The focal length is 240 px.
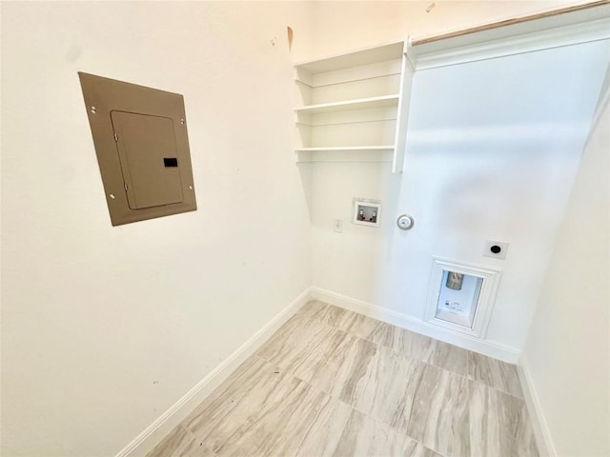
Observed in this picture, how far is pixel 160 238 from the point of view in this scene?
3.67 ft

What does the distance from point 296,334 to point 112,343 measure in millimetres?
1306

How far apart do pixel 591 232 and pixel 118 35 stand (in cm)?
211

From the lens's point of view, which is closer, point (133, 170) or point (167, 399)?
point (133, 170)

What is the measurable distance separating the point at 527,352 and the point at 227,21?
264 cm

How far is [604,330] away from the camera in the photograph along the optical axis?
917 mm

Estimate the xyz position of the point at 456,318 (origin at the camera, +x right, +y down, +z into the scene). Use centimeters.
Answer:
(120, 71, 193)

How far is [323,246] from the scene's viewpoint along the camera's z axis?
2330 mm

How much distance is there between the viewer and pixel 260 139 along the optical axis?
5.15 ft

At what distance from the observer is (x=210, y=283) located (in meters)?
1.39

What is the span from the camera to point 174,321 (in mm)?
1242

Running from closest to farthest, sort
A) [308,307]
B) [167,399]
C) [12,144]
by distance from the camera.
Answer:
[12,144], [167,399], [308,307]

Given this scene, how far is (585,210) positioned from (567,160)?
1.11ft

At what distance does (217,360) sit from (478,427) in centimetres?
153

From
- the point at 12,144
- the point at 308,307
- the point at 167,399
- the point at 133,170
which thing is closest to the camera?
the point at 12,144

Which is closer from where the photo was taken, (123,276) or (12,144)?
(12,144)

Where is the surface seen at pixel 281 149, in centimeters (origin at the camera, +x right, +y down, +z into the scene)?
(-17, -57, 177)

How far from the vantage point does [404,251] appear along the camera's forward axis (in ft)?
6.34

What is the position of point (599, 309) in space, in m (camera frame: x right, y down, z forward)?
(1.17, 0.32, 0.97)

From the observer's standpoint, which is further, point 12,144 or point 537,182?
point 537,182

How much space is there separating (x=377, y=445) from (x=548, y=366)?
100 centimetres

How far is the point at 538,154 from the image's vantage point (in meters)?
1.38

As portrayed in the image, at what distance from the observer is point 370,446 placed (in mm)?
1235
